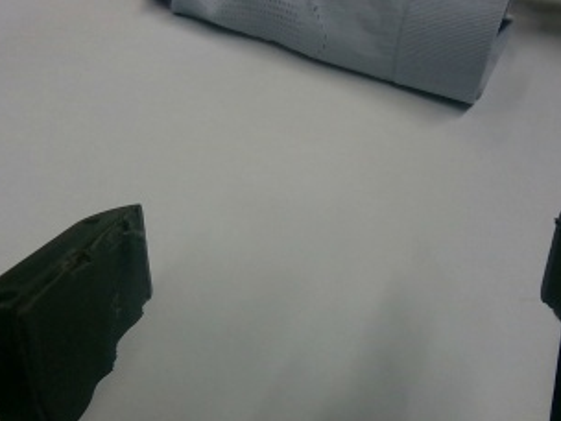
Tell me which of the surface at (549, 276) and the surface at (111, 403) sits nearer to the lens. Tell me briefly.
The closer one is the surface at (549, 276).
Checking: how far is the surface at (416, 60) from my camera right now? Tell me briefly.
Around 25.0 cm.
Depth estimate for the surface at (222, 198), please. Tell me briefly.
20.1 cm, roughly.
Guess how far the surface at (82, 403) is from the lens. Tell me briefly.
Estimated at 7.2 cm.
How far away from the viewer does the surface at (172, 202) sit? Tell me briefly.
Roughly 19.8 cm.
